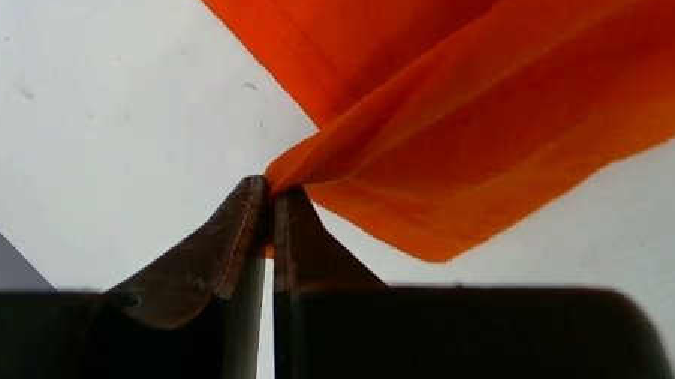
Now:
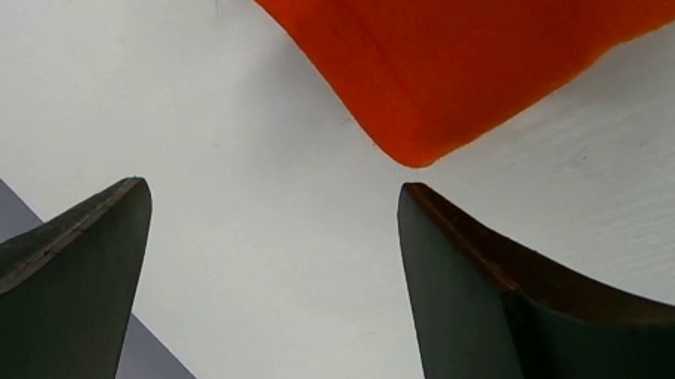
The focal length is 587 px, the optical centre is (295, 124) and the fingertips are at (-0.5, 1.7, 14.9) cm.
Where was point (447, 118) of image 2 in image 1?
[466, 226]
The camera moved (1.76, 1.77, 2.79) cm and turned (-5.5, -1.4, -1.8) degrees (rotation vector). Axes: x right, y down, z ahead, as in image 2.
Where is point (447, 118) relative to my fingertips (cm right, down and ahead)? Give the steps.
Match in image 1: (466, 226)
Lens distortion: small
Corrected for the turn = (466, 226) rotated by (5.5, 1.4, 1.8) degrees = (477, 175)
Parallax in y = 175 − 118 = 57 px
Pixels from centre = 175 − 124 = 51 px
Depth = (focal length × move down − pixels from centre × move ahead) ÷ parallax = (587 × 1.77 − 51 × 2.79) ÷ 57 = (1038.99 − 142.29) ÷ 57 = 896.7 ÷ 57 = 15.7 cm
Right of the camera = (x − centre x) × depth ÷ focal length = (447 − 295) × 15.7 ÷ 587 = 4.1 cm
Down from the camera = (y − centre y) × depth ÷ focal length = (118 − 124) × 15.7 ÷ 587 = -0.2 cm
From the fingertips = (right, down, depth) − fingertips = (4.1, -0.2, 15.7) − (-0.5, 1.7, 14.9) = (4.6, -1.9, 0.8) cm
Between the fingers? no
